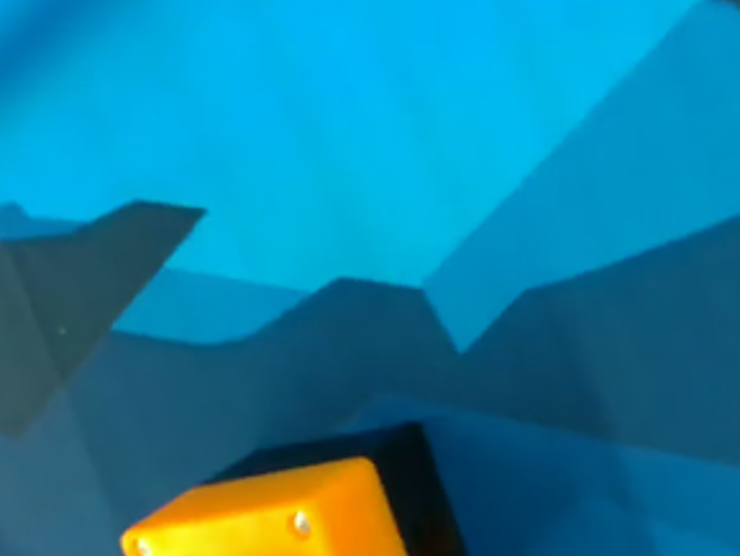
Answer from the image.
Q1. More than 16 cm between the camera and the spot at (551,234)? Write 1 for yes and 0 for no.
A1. 1

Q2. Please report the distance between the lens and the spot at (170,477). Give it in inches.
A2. 17.4

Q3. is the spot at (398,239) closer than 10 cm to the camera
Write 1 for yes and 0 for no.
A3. 0

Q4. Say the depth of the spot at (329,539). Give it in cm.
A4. 32.2

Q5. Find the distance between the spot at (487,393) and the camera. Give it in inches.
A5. 14.1

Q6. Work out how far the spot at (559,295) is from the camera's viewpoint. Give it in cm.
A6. 33.5

